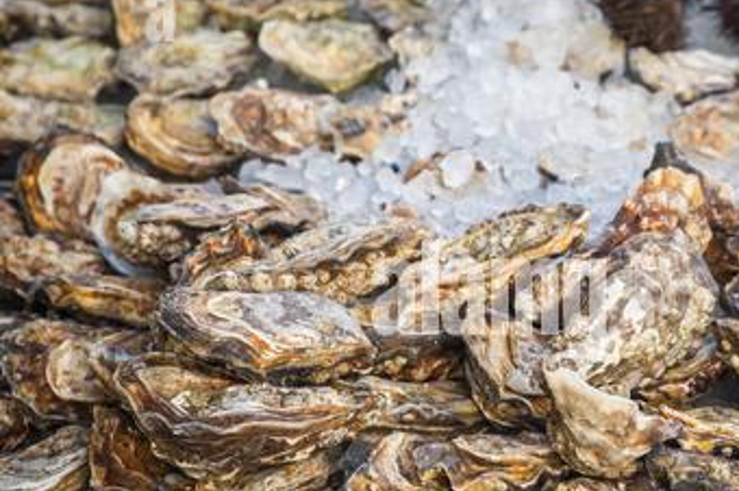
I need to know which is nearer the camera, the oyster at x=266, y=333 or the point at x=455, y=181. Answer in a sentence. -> The oyster at x=266, y=333 and the point at x=455, y=181 differ in depth, and the closer of them is the oyster at x=266, y=333.
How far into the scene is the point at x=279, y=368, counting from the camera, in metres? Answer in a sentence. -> The camera sees the point at x=279, y=368 at a depth of 0.875 m.
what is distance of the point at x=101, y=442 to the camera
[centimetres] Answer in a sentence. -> The estimated depth of the point at x=101, y=442 from the camera is 90.9 cm.
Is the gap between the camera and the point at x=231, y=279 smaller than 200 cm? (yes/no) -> Yes
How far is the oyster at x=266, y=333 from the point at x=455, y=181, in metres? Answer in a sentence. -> In the real scene, the oyster at x=266, y=333 and the point at x=455, y=181 are separated by 0.233 m, point to point.
